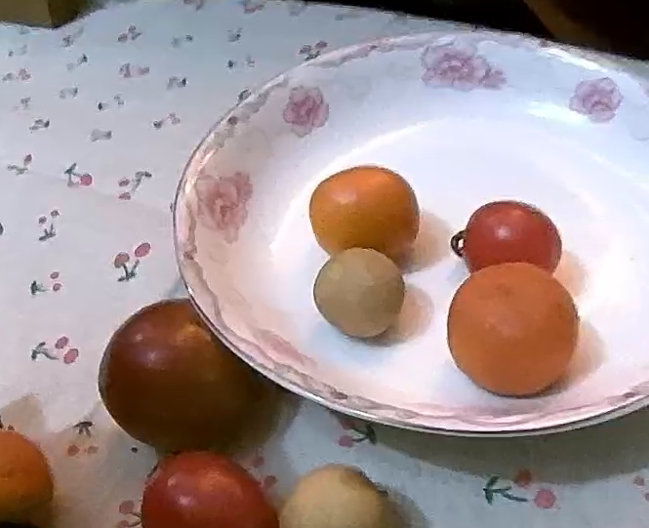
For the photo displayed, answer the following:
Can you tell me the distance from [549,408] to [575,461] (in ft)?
0.069

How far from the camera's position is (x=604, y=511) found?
169mm

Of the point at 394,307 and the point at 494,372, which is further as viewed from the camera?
the point at 394,307

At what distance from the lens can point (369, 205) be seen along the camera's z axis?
215mm

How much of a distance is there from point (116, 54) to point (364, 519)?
30.2 cm

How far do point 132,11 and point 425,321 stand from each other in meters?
0.293

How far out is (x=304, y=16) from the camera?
37.2 cm

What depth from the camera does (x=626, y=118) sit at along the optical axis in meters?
0.251

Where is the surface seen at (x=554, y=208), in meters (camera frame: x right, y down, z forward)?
(0.078, -0.021, 0.241)

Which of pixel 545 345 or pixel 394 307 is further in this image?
pixel 394 307

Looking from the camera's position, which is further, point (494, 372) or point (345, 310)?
point (345, 310)

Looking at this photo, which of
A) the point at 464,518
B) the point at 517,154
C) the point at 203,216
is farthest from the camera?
the point at 517,154

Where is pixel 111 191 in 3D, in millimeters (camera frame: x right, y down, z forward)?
(-87, -32, 288)

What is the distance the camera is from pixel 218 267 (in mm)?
213

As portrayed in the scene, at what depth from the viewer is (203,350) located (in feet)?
0.599

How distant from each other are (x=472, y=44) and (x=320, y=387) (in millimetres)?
169

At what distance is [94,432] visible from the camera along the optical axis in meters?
0.208

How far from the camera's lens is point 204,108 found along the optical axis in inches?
12.65

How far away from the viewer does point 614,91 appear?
25.5 cm

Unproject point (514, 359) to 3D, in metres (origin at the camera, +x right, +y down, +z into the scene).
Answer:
(0.048, 0.023, 0.176)

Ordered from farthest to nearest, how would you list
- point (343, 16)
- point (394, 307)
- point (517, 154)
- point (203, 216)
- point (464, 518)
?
point (343, 16), point (517, 154), point (203, 216), point (394, 307), point (464, 518)

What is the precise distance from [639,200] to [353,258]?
0.107 metres

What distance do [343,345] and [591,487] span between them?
8.0cm
